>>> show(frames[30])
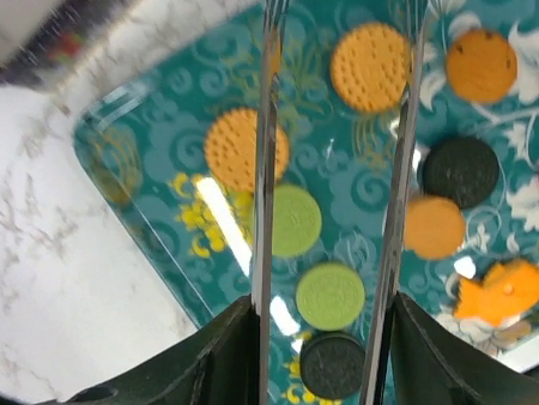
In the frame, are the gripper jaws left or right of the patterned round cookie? left
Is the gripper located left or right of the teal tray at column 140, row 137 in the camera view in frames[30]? right
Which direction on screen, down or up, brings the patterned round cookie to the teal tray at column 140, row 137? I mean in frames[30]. down
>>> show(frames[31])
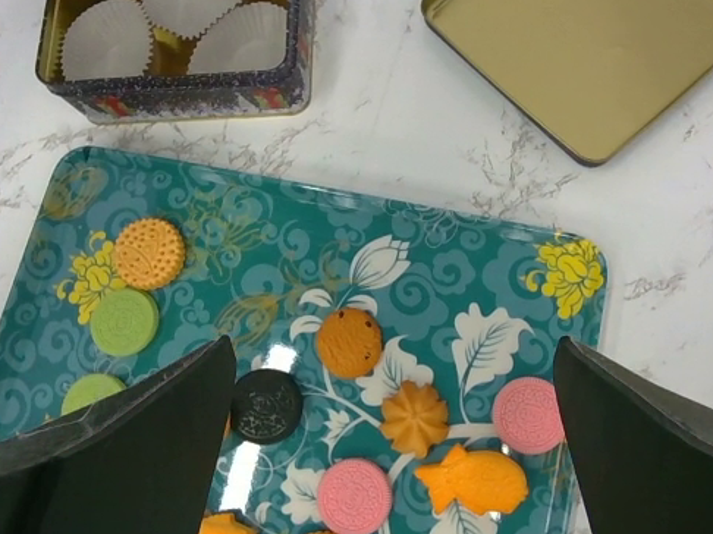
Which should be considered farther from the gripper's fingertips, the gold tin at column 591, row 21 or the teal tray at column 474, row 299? the gold tin
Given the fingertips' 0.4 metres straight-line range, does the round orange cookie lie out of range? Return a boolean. false
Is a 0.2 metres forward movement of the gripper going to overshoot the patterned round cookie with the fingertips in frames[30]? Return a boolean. true
